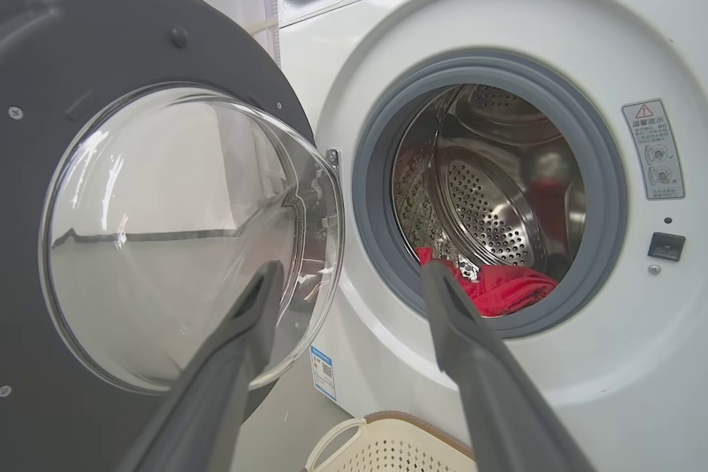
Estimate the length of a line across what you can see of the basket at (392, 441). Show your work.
True size ≈ 19.2 cm
Edges: (319, 441), (458, 441)
Size in the image = 458 − 319 = 139 px
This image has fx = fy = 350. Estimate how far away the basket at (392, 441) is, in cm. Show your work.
Distance from the camera = focal length × true size / size in the image = 350 × 19.2 / 139 = 48.3 cm
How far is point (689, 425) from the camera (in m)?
0.28
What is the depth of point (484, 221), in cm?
77.2
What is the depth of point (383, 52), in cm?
42.0
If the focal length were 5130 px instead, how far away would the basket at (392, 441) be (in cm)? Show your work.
Distance from the camera = focal length × true size / size in the image = 5130 × 19.2 / 139 = 708.6 cm
